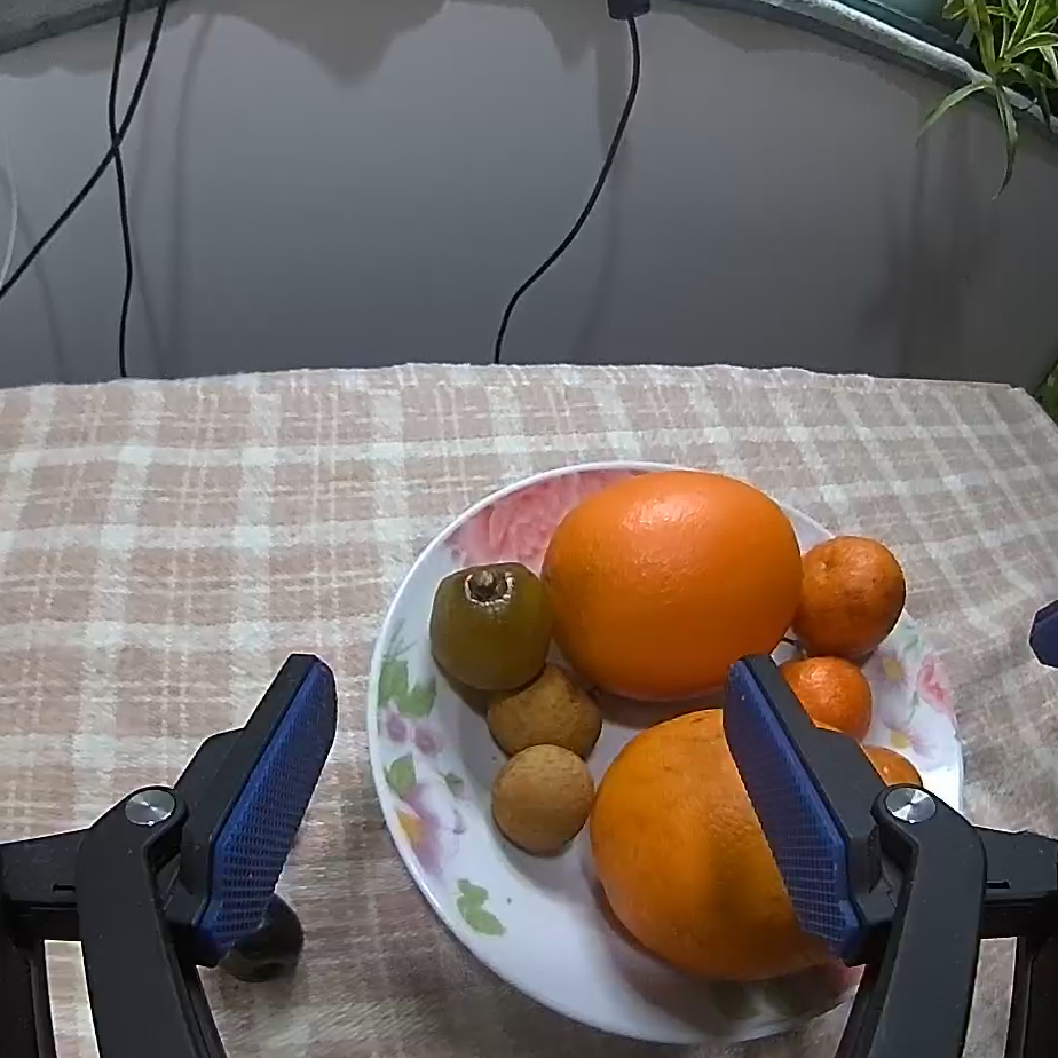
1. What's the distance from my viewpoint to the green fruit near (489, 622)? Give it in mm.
165 millimetres
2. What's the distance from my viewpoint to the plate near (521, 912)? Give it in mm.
141 millimetres
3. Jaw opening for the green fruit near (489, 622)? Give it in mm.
30 millimetres
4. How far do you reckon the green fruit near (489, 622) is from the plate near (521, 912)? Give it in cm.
7.0 centimetres
